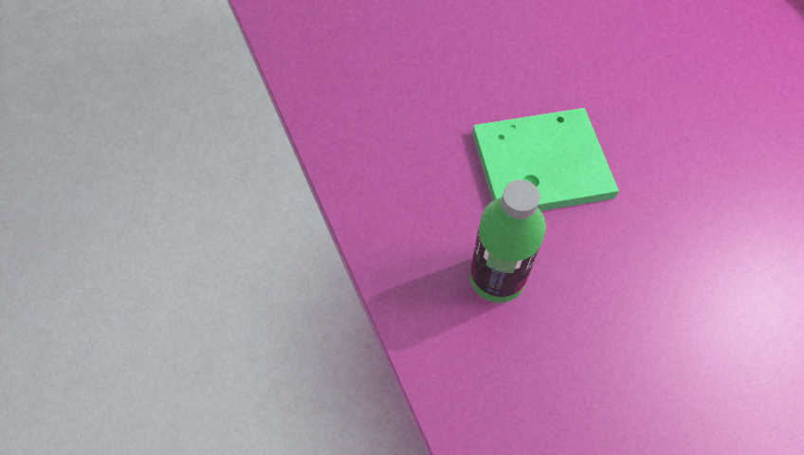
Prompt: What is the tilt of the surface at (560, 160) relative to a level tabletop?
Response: about 0 degrees

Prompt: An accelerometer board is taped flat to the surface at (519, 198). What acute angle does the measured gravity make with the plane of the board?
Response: about 90 degrees

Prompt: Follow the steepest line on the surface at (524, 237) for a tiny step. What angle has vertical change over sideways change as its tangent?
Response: about 63 degrees

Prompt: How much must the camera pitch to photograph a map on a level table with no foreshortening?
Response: about 29 degrees

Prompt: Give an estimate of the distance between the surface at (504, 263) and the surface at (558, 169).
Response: about 0.184 metres

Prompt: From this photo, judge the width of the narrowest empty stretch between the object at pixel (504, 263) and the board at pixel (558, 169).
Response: about 0.040 metres

